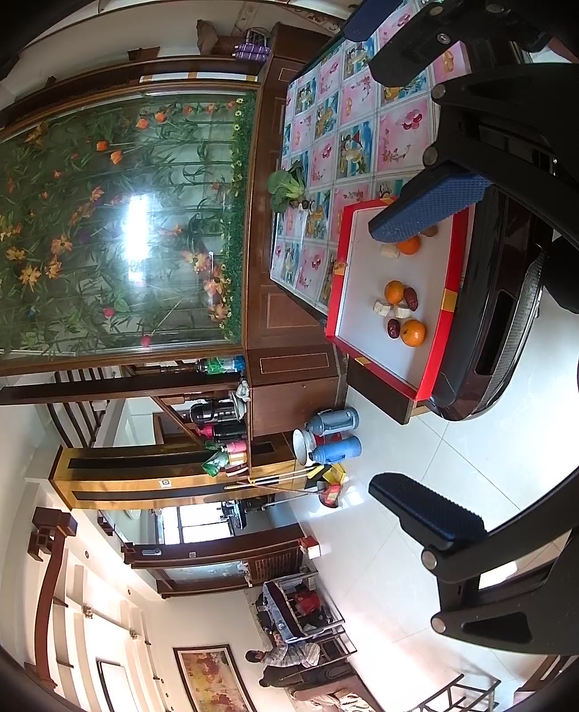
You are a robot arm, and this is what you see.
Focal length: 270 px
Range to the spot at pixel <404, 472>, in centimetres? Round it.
135

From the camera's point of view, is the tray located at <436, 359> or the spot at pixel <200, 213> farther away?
spot at pixel <200, 213>

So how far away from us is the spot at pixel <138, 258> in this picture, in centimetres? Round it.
130

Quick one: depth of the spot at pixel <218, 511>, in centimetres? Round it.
454

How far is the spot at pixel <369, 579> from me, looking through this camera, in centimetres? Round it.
162

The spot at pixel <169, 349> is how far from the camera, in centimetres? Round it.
156

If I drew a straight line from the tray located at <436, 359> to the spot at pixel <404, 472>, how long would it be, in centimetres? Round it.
131

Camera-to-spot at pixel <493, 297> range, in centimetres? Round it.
23

